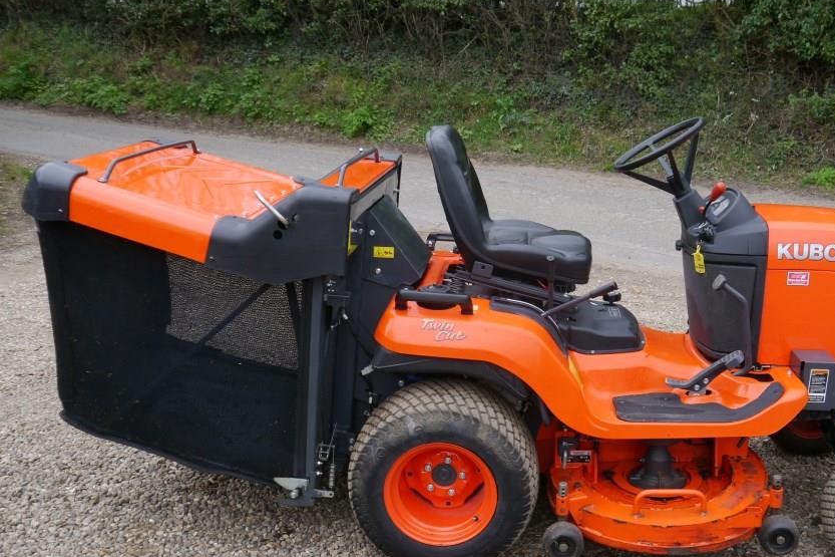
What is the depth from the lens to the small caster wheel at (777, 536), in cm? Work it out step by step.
Edges: (778, 513), (778, 555)
Physical size parallel to the image plane ≈ 12.8 cm
Size in pixels = 555 − 513 = 42 px
Focal length ≈ 890 px
Distance = focal length × physical size / size in pixels = 890 × 12.8 / 42 = 271.2 cm
